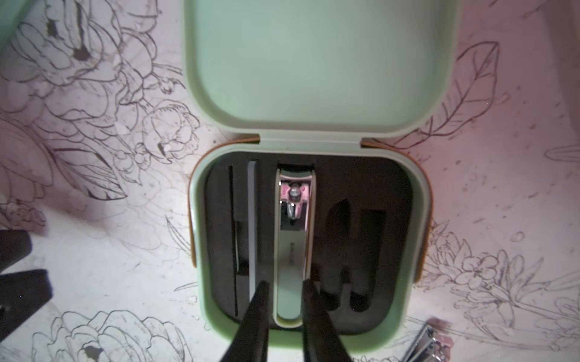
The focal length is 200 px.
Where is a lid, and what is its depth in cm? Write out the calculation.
Location: (329, 67)
Endpoints: (184, 69), (449, 69)
Size in the image = 449 - 184 = 265 px
Actual size: about 11.1 cm
Depth = focal length * actual size / size in the image = 200 * 11.1 / 265 = 8.4 cm
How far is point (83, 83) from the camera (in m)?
0.103
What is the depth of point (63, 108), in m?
0.107
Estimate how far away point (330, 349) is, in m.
0.060
